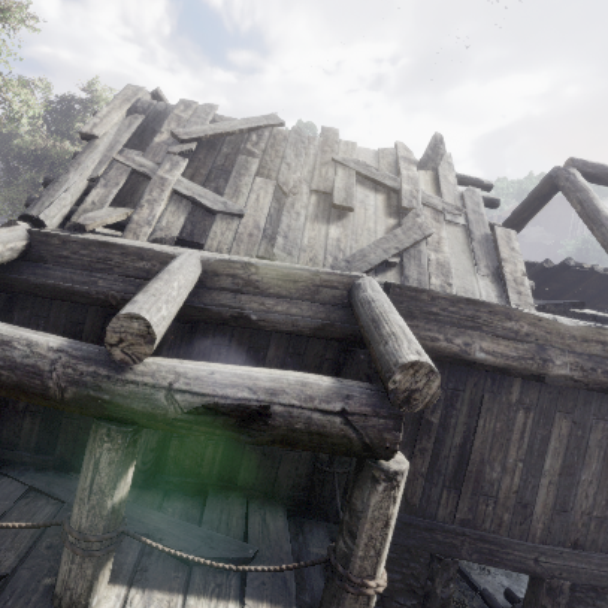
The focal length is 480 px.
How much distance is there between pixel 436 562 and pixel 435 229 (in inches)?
198

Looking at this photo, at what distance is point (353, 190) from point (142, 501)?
5.95m

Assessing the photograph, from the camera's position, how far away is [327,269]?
256 inches

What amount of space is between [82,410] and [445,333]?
4301 millimetres

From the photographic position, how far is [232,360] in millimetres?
5991

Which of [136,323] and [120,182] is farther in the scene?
[120,182]

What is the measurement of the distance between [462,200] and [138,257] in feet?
20.2

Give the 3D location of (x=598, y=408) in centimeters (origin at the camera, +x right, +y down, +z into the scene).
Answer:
(368, 132, 648)

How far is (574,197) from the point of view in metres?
10.1

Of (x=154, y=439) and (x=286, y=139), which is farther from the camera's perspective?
(x=286, y=139)

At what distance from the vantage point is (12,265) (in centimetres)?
567

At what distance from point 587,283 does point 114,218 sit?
41.8ft

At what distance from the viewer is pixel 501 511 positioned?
21.1ft

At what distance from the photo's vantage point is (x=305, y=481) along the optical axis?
20.3 ft

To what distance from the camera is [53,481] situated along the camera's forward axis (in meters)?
5.60

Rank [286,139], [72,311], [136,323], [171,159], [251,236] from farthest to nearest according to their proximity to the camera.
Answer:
[286,139]
[171,159]
[251,236]
[72,311]
[136,323]

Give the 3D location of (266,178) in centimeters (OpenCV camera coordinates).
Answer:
(-69, -221, 843)

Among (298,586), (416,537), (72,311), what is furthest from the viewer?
(416,537)

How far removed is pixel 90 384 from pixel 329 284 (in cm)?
322

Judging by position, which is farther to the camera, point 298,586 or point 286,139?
point 286,139

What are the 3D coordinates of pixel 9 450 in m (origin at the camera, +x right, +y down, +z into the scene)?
(-3.83, 1.90, 5.81)

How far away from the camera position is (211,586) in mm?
4504

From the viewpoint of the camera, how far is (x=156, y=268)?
5.87 m
